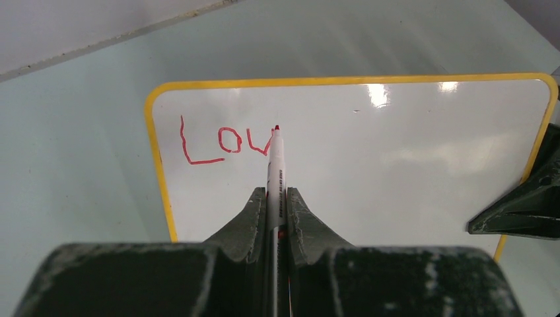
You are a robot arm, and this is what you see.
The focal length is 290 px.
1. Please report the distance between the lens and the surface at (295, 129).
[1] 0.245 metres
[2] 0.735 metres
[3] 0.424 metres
[1] 0.245 metres
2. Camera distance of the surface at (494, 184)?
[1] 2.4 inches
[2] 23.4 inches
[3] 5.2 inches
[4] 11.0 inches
[4] 11.0 inches
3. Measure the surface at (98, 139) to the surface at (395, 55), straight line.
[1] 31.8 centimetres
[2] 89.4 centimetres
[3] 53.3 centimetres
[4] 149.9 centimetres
[3] 53.3 centimetres
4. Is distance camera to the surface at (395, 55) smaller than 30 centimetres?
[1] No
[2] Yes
[1] No
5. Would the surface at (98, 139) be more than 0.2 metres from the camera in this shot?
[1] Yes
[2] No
[1] Yes
